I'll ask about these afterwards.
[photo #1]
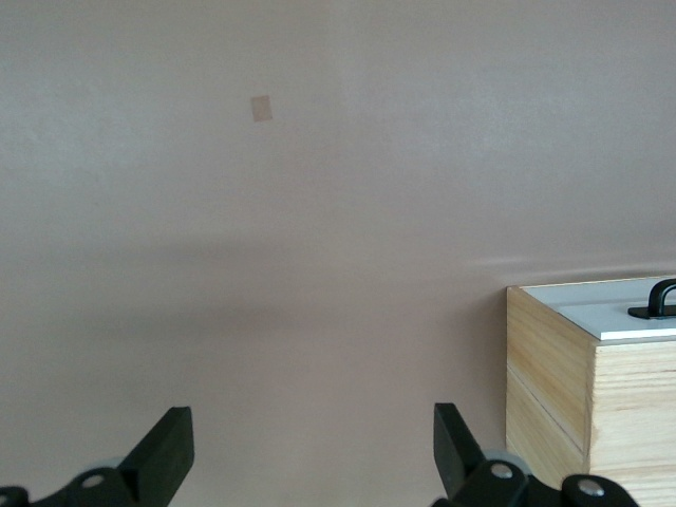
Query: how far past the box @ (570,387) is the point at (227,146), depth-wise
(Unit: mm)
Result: 106
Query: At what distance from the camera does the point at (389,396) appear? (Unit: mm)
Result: 598
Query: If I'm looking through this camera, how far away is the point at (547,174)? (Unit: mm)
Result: 534
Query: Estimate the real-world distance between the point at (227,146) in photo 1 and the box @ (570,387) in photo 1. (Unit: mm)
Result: 485
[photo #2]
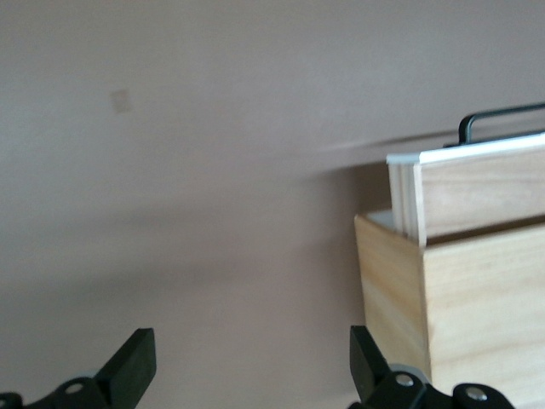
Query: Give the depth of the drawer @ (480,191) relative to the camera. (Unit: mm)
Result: 411
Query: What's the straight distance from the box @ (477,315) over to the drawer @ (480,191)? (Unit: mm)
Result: 153
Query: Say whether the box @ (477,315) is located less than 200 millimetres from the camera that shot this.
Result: No
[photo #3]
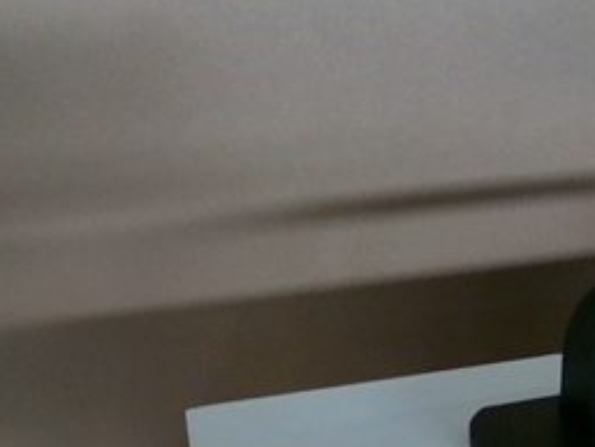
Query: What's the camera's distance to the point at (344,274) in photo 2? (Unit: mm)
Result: 548
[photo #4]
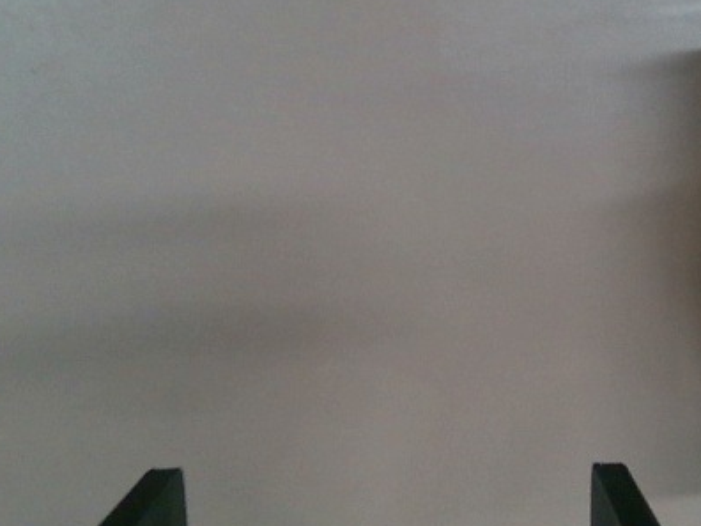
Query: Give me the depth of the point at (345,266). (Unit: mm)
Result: 591
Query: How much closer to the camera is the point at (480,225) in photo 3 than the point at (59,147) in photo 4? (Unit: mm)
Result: 255
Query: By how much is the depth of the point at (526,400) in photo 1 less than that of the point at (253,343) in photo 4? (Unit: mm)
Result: 93
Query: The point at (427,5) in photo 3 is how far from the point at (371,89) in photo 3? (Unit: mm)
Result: 33
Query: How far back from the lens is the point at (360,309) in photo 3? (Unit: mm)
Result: 330
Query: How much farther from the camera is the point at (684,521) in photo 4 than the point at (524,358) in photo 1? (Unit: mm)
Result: 101
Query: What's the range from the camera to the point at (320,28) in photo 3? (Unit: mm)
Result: 298
